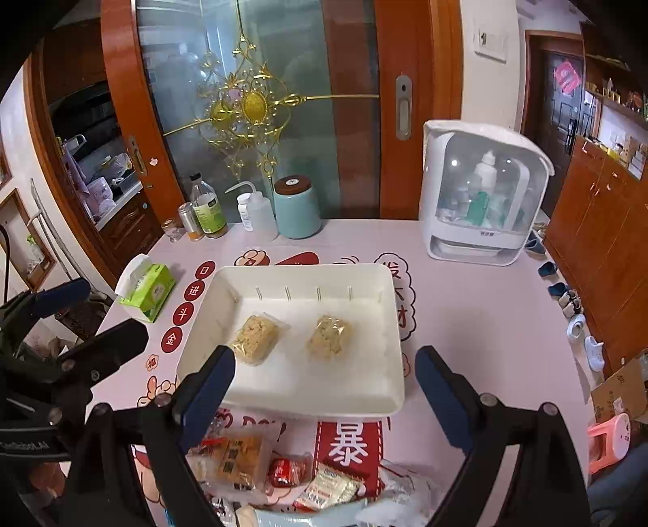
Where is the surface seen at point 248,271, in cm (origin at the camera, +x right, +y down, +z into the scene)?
(-14.0, -1.4, 44.0)

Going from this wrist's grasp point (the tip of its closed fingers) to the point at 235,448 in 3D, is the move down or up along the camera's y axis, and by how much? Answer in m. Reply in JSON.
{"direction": "down", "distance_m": 0.186}

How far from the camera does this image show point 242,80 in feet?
1.401

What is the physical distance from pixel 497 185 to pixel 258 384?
1.905 ft

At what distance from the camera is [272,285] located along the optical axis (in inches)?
18.11

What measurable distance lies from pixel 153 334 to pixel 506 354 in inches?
28.51

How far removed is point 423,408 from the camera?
0.316 m

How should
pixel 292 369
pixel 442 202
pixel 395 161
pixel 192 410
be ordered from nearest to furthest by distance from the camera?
pixel 192 410 < pixel 292 369 < pixel 442 202 < pixel 395 161

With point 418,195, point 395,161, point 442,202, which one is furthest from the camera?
point 418,195

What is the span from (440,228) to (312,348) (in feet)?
1.092

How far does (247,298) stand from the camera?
19.41 inches

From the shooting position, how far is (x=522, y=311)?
0.399m

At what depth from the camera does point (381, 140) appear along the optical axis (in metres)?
0.518

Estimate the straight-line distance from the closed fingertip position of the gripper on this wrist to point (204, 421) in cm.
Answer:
7.4

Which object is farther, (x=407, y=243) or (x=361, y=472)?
(x=407, y=243)

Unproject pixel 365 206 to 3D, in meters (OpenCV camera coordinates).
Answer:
(0.116, -0.206, 0.679)

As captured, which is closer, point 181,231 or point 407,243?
point 407,243

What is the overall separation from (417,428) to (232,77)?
2.635 feet

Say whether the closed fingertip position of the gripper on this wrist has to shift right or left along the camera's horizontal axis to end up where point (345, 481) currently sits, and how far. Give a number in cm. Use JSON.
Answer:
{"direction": "right", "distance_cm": 2.6}

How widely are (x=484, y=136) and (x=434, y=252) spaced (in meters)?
0.278

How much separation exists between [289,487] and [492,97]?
84.0 centimetres

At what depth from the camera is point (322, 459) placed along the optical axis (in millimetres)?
281

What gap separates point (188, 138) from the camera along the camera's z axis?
0.545m

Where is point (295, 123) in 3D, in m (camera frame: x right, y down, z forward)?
(-0.073, -0.380, 0.516)

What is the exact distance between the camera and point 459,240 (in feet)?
1.468

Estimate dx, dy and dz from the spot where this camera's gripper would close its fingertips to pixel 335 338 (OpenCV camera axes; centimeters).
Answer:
(1.7, 5.8, 25.8)

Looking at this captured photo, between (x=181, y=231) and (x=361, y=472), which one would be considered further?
(x=181, y=231)
